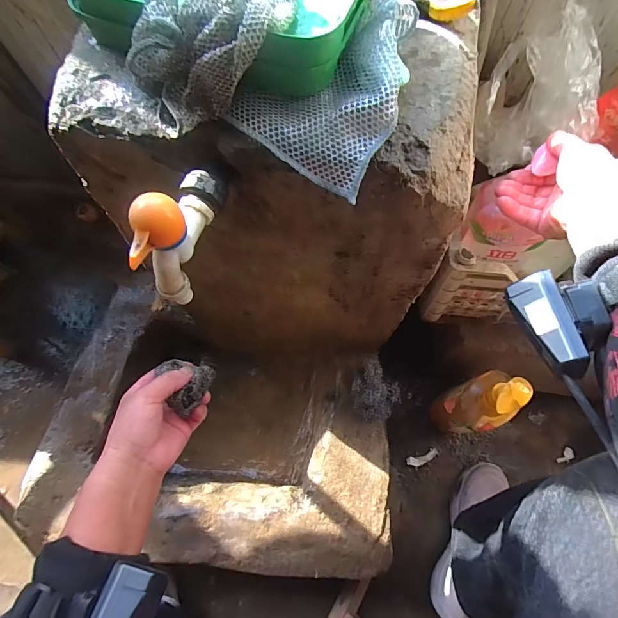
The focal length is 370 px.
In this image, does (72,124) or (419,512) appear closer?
(72,124)

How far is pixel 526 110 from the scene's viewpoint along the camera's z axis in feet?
1.711

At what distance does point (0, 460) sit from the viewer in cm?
74.8

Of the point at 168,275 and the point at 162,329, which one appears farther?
the point at 162,329

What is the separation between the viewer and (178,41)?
23.7 centimetres

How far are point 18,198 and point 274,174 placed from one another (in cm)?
83.5

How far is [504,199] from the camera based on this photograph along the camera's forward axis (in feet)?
1.171

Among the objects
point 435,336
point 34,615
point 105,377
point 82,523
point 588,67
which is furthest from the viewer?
point 435,336

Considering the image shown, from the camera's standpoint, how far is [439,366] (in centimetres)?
71.2

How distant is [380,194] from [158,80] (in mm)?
176

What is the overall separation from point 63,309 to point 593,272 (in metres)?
0.918

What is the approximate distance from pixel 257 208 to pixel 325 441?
0.407 metres

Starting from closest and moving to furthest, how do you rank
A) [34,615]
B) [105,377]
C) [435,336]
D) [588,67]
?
[34,615], [588,67], [105,377], [435,336]

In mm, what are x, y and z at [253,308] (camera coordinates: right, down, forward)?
(-77, 0, 512)

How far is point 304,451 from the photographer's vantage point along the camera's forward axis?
684 millimetres

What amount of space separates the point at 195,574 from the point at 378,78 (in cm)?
76.8

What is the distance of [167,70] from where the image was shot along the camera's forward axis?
0.252 m

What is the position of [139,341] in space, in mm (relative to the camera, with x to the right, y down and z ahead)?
(-299, 57, 650)

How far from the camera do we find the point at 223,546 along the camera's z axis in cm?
53.9

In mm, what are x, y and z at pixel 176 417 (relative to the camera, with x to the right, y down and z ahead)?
(-132, 108, 370)

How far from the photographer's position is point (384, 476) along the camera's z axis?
561mm

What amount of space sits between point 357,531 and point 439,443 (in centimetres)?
25.0

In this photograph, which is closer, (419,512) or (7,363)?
(419,512)
